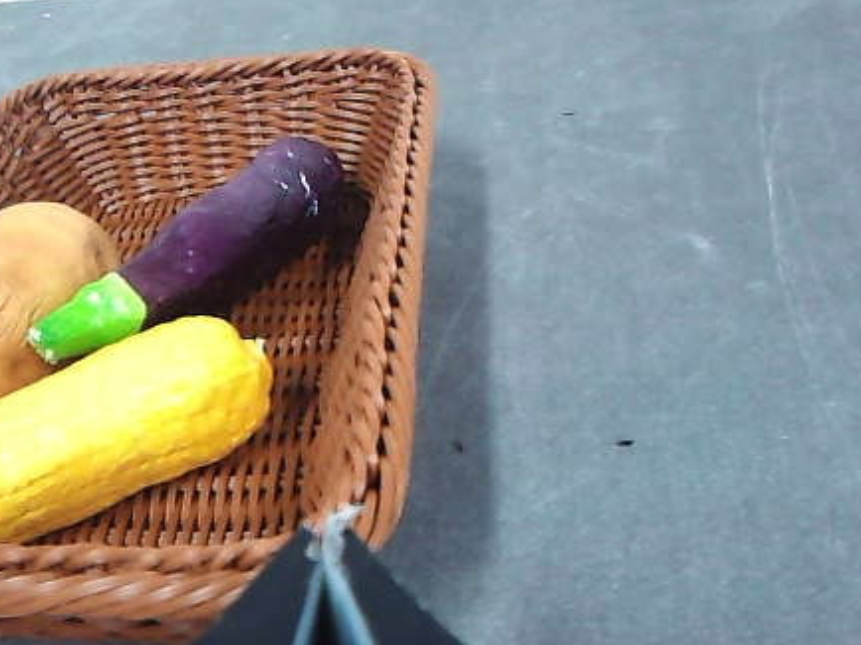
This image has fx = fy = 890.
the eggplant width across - 3 cm.
